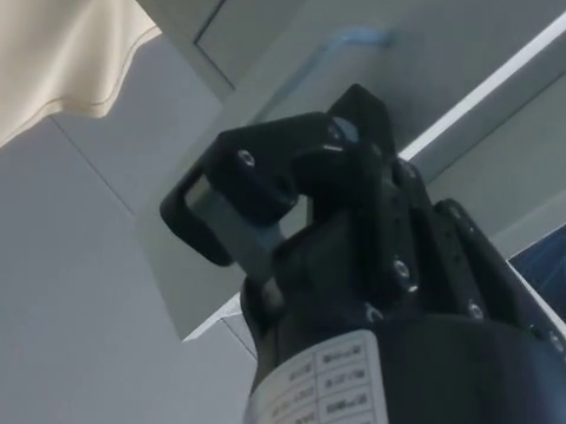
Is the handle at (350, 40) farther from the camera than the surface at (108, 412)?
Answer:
no
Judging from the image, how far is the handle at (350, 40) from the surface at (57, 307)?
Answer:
It's about 107.9 centimeters.
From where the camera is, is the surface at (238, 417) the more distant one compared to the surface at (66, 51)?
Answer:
yes
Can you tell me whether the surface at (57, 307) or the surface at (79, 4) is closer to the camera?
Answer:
The surface at (79, 4) sits closer.
